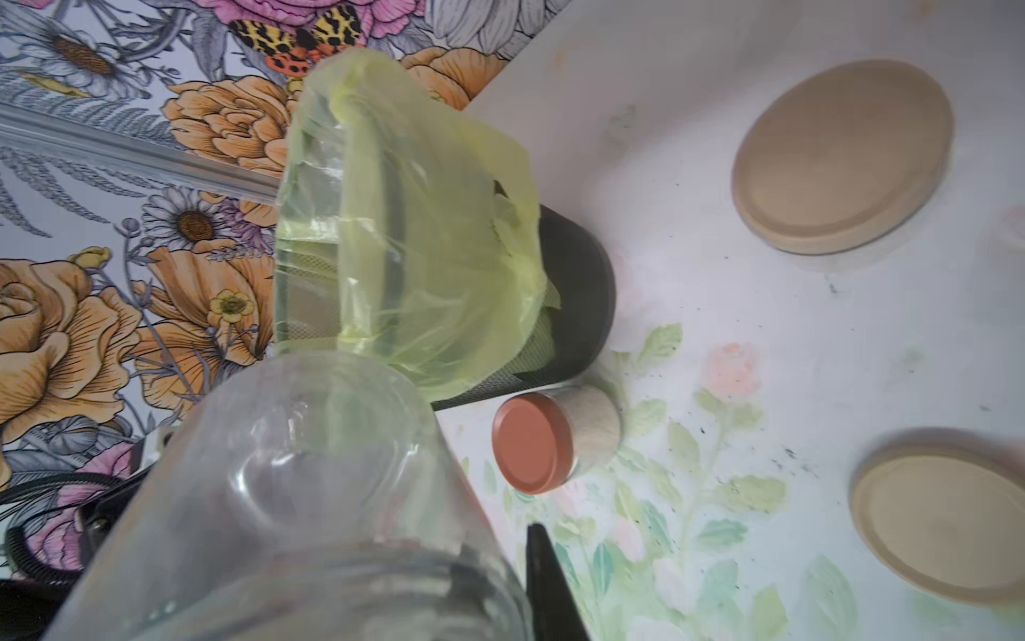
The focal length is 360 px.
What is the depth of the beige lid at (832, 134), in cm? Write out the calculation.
Physical size ≈ 8.5 cm
Opposite edges: (805, 80), (882, 234)
Apparent size = √((882 − 805)² + (234 − 80)²) = 172 px
Depth = focal length × physical size / apparent size = 360 × 8.5 / 172 = 17.8 cm
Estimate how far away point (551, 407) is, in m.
0.319
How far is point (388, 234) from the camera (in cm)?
17.9
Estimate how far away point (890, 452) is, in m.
0.242
